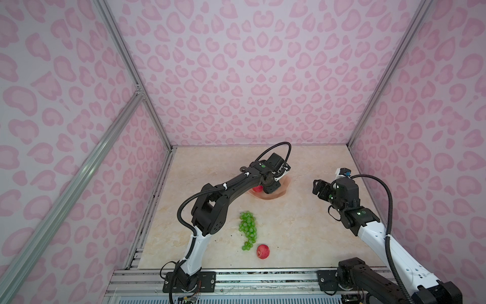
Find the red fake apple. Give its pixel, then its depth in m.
(263, 252), 0.777 m
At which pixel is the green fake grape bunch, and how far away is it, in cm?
(247, 225), 85.0 cm
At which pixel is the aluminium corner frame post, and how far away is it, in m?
(122, 43), 0.787 m
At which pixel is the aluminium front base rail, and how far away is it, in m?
(121, 281), 0.763 m
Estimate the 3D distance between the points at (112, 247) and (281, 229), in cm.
71.8
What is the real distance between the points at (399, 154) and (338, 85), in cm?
44.1
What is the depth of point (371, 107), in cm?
102.2
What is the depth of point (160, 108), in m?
1.058
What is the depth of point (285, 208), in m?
0.956
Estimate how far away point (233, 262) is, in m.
0.803
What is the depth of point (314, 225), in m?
0.899
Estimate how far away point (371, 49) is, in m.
0.838
